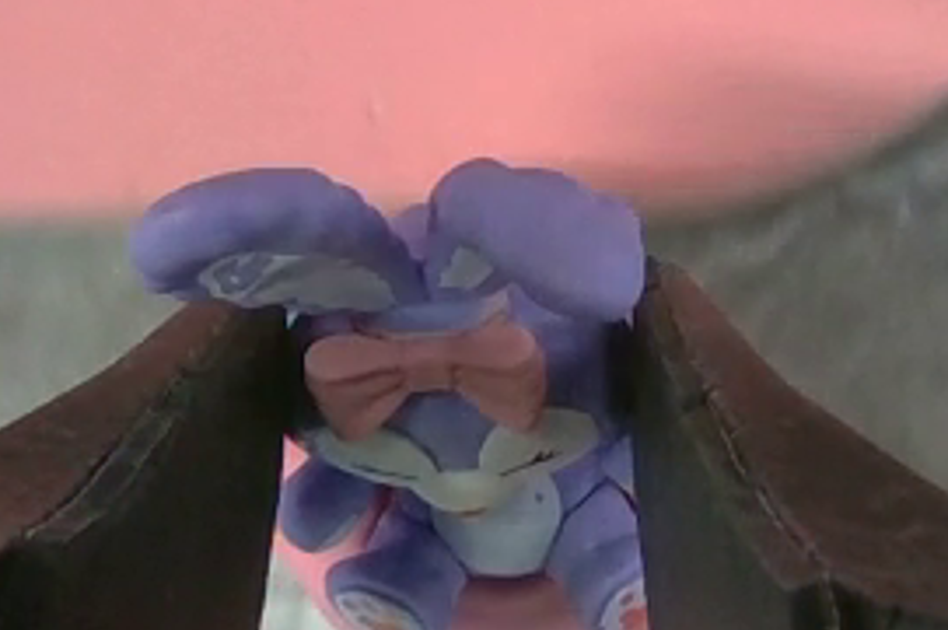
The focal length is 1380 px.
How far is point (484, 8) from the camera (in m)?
0.21
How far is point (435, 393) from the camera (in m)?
0.13
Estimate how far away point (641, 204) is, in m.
0.21
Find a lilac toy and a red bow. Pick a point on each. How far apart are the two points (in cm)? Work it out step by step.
Lilac toy: pixel (460, 491), depth ~ 13.8 cm
Red bow: pixel (491, 362), depth ~ 12.4 cm
Difference in the image plane ~ 1.6 cm
Depth difference = 13.8 - 12.4 = 1.4 cm
Total distance = sqrt(difference in the image plane**2 + depth difference**2) = sqrt(1.6**2 + 1.4**2) = 2.1 cm
